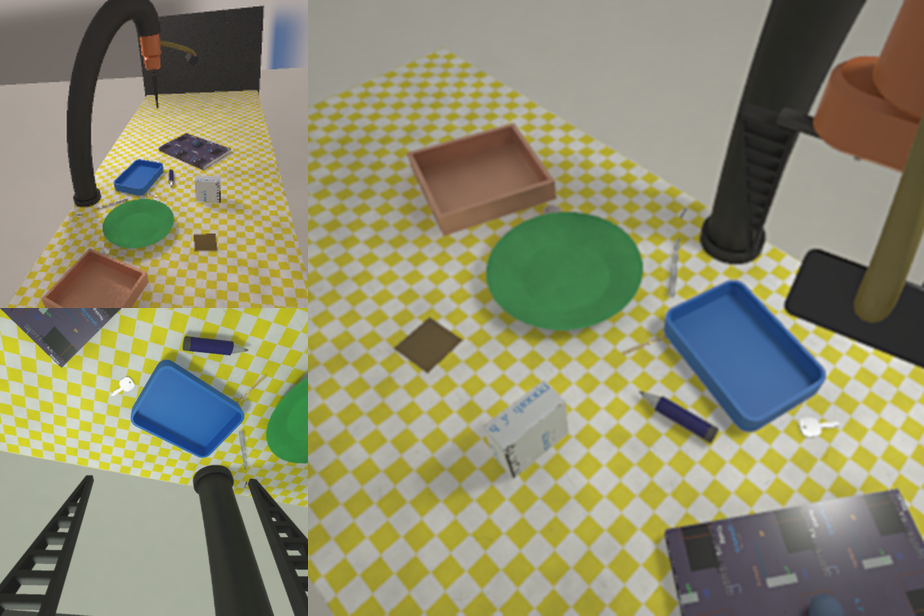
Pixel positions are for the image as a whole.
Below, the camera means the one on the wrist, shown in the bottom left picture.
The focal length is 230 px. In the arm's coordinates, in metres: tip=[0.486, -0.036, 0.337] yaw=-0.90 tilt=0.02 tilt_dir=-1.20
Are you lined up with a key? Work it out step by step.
Key: pixel (124, 385)
Going straight down, the gripper lands at: (162, 357)
Error right in the image: about -0.060 m
Error up in the image: about -0.044 m
Image right, in the arm's axes = (cos(yaw), sin(yaw)) = (cos(-0.90), sin(-0.90)) = (0.622, -0.783)
Image up, in the arm's axes = (-sin(yaw), cos(yaw)) = (0.783, 0.622)
Move = error right * image right + error up * image up = -0.060 * (0.622, -0.783) + (-0.044) * (0.783, 0.622) = (-0.072, 0.020) m
New position = tip + move = (0.486, -0.036) + (-0.072, 0.020) = (0.414, -0.016) m
Length of the move = sqrt((-0.072)^2 + 0.020^2) = 0.075 m
Lined up (within 0.02 m)? 0.075 >= 0.02, so no
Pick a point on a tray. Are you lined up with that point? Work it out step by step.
Tray: pixel (185, 410)
Going straight down, the gripper lands at: (162, 357)
Error right in the image: about 0.044 m
Error up in the image: about -0.089 m
Image right, in the arm's axes = (cos(yaw), sin(yaw)) = (cos(-0.90), sin(-0.90)) = (0.622, -0.783)
Image up, in the arm's axes = (-sin(yaw), cos(yaw)) = (0.783, 0.622)
Move = error right * image right + error up * image up = 0.044 * (0.622, -0.783) + (-0.089) * (0.783, 0.622) = (-0.042, -0.090) m
New position = tip + move = (0.486, -0.036) + (-0.042, -0.090) = (0.444, -0.126) m
Length of the move = sqrt((-0.042)^2 + (-0.090)^2) = 0.099 m
Lined up (within 0.02 m)? 0.099 >= 0.02, so no
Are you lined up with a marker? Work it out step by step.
Marker: pixel (211, 346)
Going straight down, the gripper lands at: (162, 357)
Error right in the image: about 0.068 m
Error up in the image: about 0.023 m
Image right, in the arm's axes = (cos(yaw), sin(yaw)) = (cos(-0.90), sin(-0.90)) = (0.622, -0.783)
Image up, in the arm's axes = (-sin(yaw), cos(yaw)) = (0.783, 0.622)
Move = error right * image right + error up * image up = 0.068 * (0.622, -0.783) + 0.023 * (0.783, 0.622) = (0.060, -0.039) m
New position = tip + move = (0.486, -0.036) + (0.060, -0.039) = (0.546, -0.075) m
Length of the move = sqrt(0.060^2 + (-0.039)^2) = 0.072 m
Lined up (within 0.02 m)? 0.072 >= 0.02, so no
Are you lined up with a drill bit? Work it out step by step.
Drill bit: pixel (253, 387)
Going straight down, the gripper lands at: (162, 357)
Error right in the image: about 0.152 m
Error up in the image: about -0.043 m
Image right, in the arm's axes = (cos(yaw), sin(yaw)) = (cos(-0.90), sin(-0.90)) = (0.622, -0.783)
Image up, in the arm's axes = (-sin(yaw), cos(yaw)) = (0.783, 0.622)
Move = error right * image right + error up * image up = 0.152 * (0.622, -0.783) + (-0.043) * (0.783, 0.622) = (0.061, -0.146) m
New position = tip + move = (0.486, -0.036) + (0.061, -0.146) = (0.547, -0.182) m
Length of the move = sqrt(0.061^2 + (-0.146)^2) = 0.158 m
Lined up (within 0.02 m)? 0.158 >= 0.02, so no
